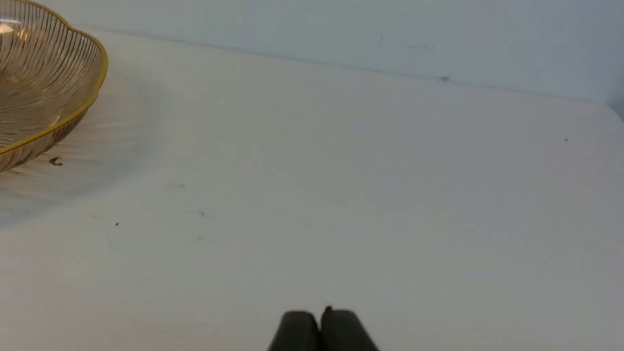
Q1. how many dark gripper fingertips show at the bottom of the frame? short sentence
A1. There are two dark gripper fingertips at the bottom.

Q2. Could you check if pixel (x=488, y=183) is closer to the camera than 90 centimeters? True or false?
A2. true

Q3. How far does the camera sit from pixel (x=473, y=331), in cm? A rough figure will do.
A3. Somewhere near 33 centimeters.

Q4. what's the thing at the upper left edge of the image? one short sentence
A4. It's a see-through brownish bowl or basket with a gold-coloured rim.

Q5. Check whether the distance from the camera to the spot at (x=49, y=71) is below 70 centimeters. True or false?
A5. true

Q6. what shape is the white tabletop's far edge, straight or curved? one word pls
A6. Straight

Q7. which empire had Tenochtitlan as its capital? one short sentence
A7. Tenochtitlan was the capital of the Aztec Empire.

